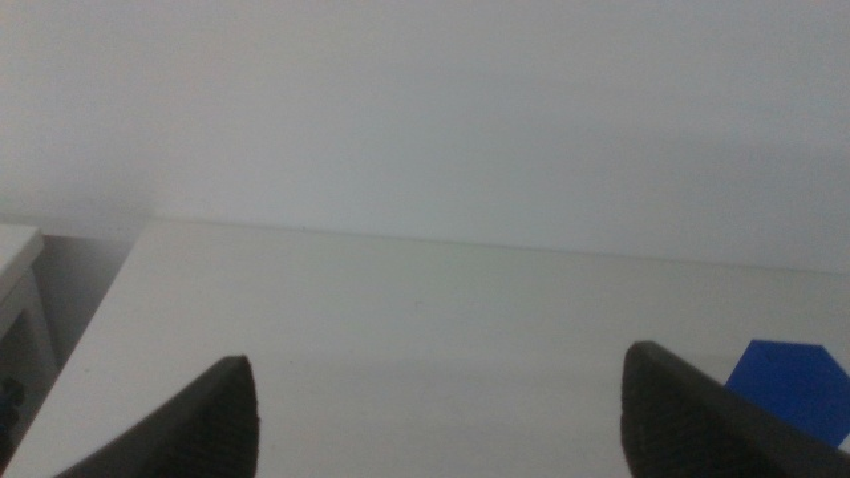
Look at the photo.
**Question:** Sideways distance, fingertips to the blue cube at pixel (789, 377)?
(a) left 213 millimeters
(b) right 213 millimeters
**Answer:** b

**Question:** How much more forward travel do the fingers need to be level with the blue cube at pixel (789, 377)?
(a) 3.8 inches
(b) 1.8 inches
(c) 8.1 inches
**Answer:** c

